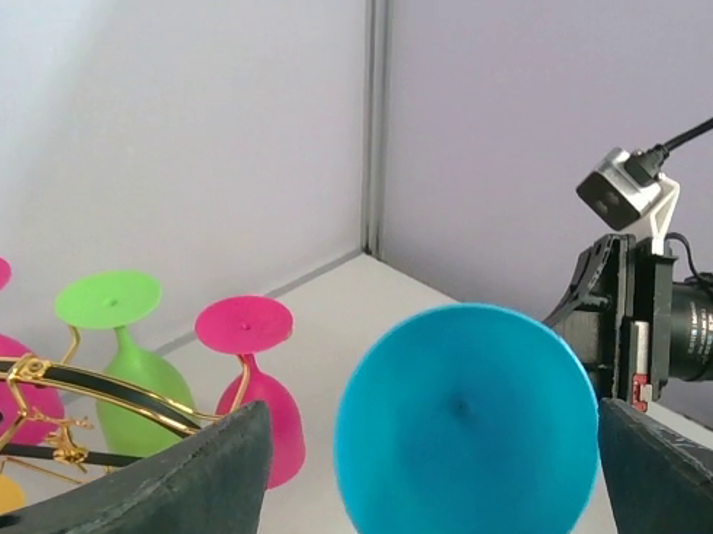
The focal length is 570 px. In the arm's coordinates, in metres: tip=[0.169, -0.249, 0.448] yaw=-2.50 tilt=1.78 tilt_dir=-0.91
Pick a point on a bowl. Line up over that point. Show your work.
Bowl: pixel (466, 444)
Where the gripper would land: (420, 518)
Error right in the image ≈ 0.014 m
Error up in the image ≈ 0.024 m
Image right, in the arm's axes = (cos(yaw), sin(yaw)) = (cos(-2.50), sin(-2.50)) = (-0.801, -0.598)
Image up, in the arm's axes = (-sin(yaw), cos(yaw)) = (0.598, -0.801)
Move = error right * image right + error up * image up = 0.014 * (-0.801, -0.598) + 0.024 * (0.598, -0.801) = (0.003, -0.028) m
Goal = tip + move = (0.169, -0.249) + (0.003, -0.028) = (0.172, -0.277) m
Distance to move = sqrt(0.003^2 + (-0.028)^2) = 0.028 m
Lined up to begin with (within 0.02 m)? 0.028 >= 0.02, so no
